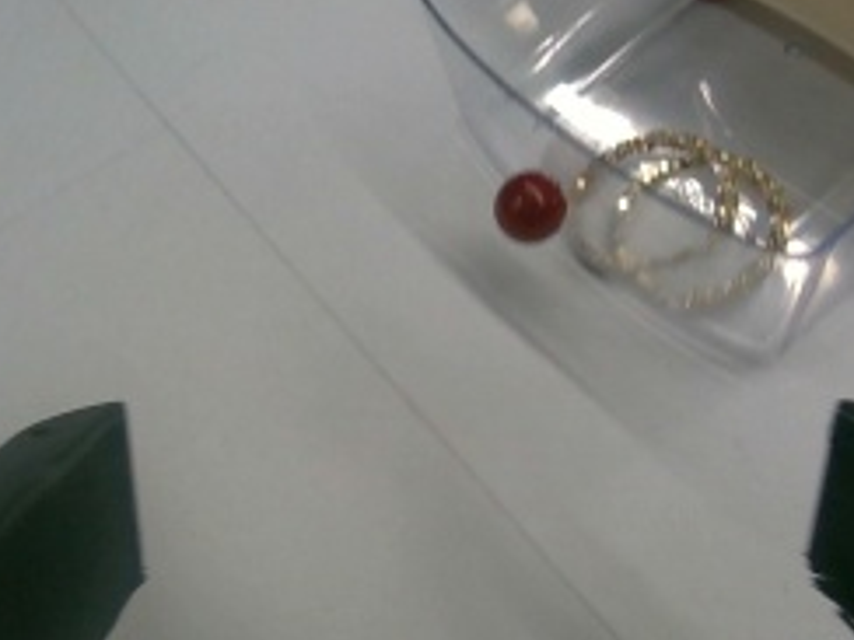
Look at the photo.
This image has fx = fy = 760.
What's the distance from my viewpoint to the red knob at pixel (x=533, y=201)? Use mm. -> 175 millimetres.
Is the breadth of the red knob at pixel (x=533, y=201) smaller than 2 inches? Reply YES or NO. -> YES
